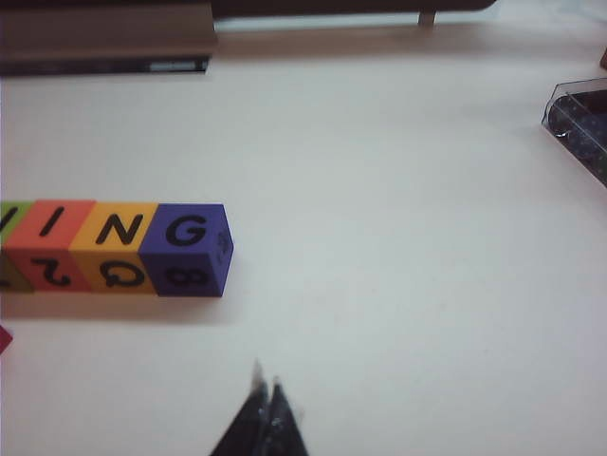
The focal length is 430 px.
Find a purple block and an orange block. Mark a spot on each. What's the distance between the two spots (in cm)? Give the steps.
Purple block: pixel (186, 249), depth ≈ 30.0 cm
Orange block: pixel (36, 246), depth ≈ 30.7 cm
Difference in the image plane ≈ 10.8 cm
Depth difference = 30.7 - 30.0 = 0.7 cm
Total distance = √(difference in the image plane² + depth difference²) = √(10.8² + 0.7²) = 10.8 cm
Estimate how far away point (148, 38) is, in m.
0.65
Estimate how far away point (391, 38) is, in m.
0.65
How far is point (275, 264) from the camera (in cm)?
35.2
